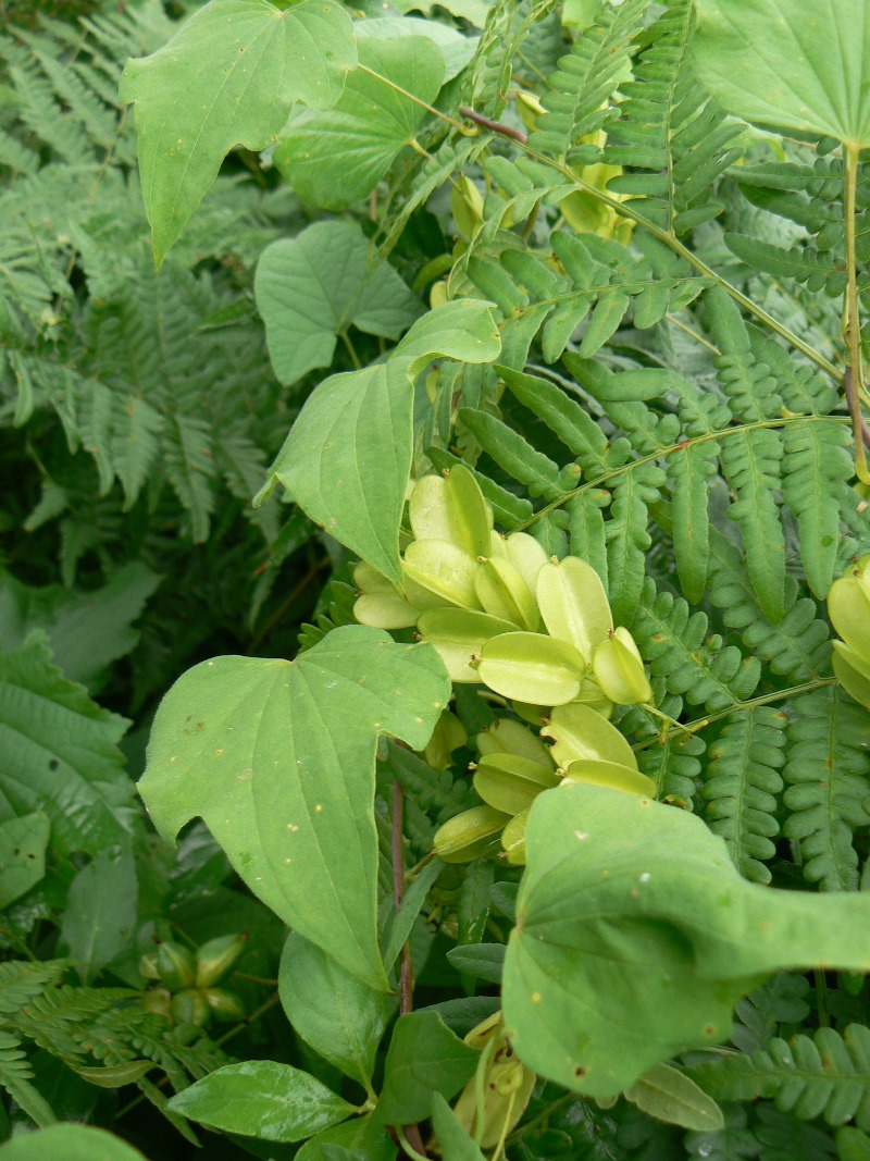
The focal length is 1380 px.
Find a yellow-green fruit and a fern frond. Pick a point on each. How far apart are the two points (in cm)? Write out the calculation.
Yellow-green fruit: pixel (494, 1086), depth: about 27.2 cm
Fern frond: pixel (747, 787), depth: about 28.1 cm
Offset in the image plane: about 7.7 cm
Depth offset = 28.1 - 27.2 = 0.9 cm
Total distance = sqrt(offset in the image plane^2 + depth offset^2) = sqrt(7.7^2 + 0.9^2) = 7.8 cm
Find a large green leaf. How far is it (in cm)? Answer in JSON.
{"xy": [296, 775], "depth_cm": 27.1}
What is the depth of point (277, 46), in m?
0.326
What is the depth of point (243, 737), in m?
0.281
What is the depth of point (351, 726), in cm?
27.4
